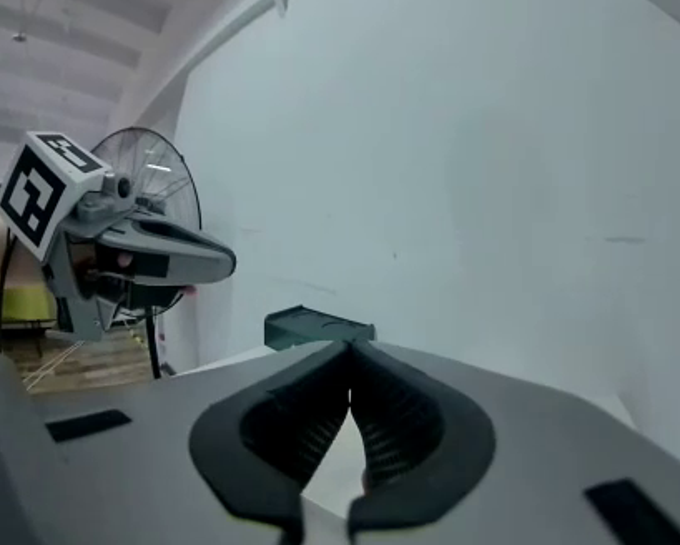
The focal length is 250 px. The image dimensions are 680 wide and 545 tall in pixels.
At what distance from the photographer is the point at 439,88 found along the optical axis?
0.484 metres

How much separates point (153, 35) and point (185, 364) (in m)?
4.120

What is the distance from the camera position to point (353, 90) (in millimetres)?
618

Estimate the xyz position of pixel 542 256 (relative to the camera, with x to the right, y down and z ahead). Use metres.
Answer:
(0.412, -0.013, 0.430)

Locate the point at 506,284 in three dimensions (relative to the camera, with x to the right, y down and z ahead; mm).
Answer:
(349, 40, 481)

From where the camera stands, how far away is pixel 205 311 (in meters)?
1.227

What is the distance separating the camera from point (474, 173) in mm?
481

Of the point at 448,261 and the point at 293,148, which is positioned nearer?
the point at 448,261

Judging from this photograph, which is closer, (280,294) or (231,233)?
(280,294)

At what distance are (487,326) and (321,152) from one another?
2.149 ft

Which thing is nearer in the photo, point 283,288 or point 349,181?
point 349,181

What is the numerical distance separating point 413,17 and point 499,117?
0.424 m

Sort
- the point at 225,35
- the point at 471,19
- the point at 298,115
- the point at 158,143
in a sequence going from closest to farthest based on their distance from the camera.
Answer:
the point at 471,19 < the point at 298,115 < the point at 158,143 < the point at 225,35

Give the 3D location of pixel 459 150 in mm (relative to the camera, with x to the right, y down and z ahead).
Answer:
(277, -269, 490)

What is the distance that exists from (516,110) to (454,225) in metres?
0.300

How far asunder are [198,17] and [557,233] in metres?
2.665

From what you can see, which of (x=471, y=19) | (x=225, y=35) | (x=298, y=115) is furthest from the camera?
(x=225, y=35)

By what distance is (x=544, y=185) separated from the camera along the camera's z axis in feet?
1.325

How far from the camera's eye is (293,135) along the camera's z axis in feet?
2.523

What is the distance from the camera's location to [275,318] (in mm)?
712

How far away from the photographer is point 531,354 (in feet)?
1.523

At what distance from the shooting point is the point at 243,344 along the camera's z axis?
3.426ft

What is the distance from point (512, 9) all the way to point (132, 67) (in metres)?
4.503
